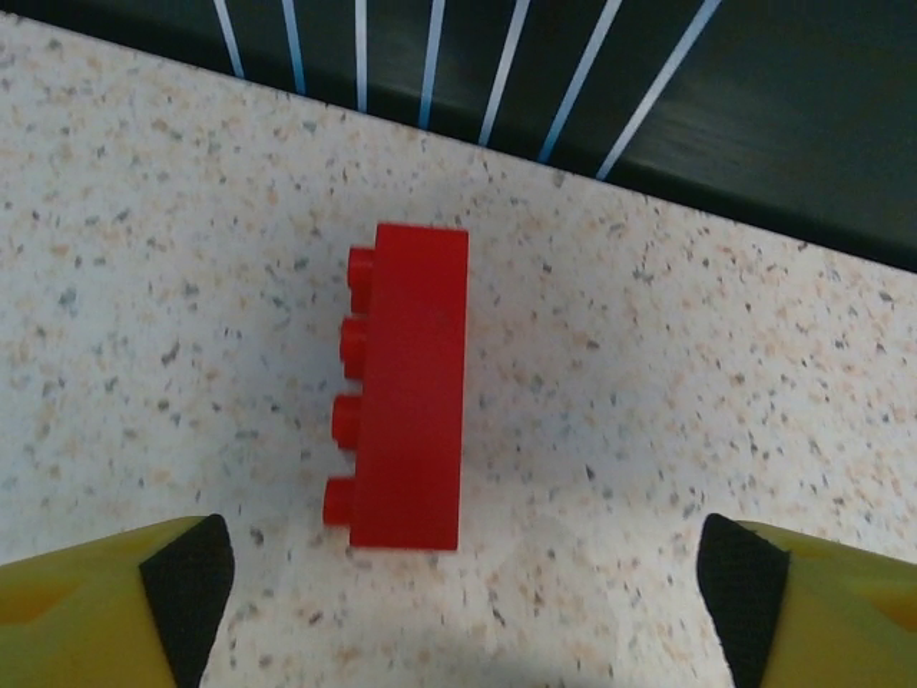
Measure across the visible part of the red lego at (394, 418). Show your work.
Physical size: about 6.4 cm
Opposite edges: (389, 548), (404, 225)
Apparent size = sqrt((404 - 389)^2 + (548 - 225)^2) = 323 px
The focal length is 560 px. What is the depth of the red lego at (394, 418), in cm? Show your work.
Distance from the camera = focal length * physical size / apparent size = 560 * 6.4 / 323 = 11.1 cm
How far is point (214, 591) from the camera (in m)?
0.09
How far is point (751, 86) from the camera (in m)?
0.13
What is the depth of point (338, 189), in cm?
15.0
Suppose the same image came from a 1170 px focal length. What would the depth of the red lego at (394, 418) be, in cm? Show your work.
Distance from the camera = focal length * physical size / apparent size = 1170 * 6.4 / 323 = 23.2 cm
